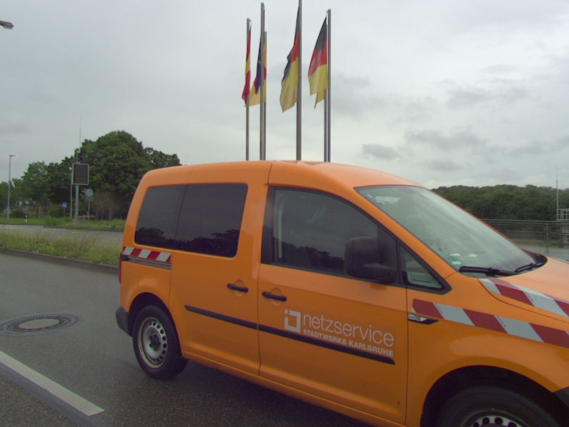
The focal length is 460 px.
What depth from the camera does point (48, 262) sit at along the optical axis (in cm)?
1084

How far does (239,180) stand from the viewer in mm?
3998

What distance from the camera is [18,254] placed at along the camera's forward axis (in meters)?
12.1

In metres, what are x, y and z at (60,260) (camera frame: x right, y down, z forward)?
(-5.29, 1.09, 10.62)

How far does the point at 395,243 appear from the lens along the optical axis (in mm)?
4041

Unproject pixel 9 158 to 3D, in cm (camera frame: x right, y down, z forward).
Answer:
(-3544, -687, 5708)

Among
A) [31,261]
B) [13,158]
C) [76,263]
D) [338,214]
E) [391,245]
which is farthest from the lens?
[13,158]

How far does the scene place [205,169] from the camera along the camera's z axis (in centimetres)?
408

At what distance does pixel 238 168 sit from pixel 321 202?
91cm

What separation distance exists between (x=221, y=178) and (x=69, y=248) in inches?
372

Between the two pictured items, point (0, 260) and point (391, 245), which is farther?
point (0, 260)

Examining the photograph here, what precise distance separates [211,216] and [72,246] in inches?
393

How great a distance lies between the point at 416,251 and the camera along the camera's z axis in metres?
3.94

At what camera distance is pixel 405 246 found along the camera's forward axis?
3.97 metres

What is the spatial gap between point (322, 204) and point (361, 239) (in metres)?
0.82

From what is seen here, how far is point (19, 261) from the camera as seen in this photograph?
10993 mm

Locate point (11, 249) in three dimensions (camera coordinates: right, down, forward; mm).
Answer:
(-7735, 1004, 12620)

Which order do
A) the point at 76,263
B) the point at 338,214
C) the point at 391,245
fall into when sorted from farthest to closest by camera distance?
the point at 76,263 → the point at 338,214 → the point at 391,245

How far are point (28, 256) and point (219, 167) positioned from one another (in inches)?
383

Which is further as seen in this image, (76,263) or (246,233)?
(76,263)

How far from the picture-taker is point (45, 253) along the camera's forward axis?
1139 centimetres

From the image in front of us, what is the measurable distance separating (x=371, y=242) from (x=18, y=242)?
12.5 metres

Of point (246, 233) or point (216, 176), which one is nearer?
point (216, 176)
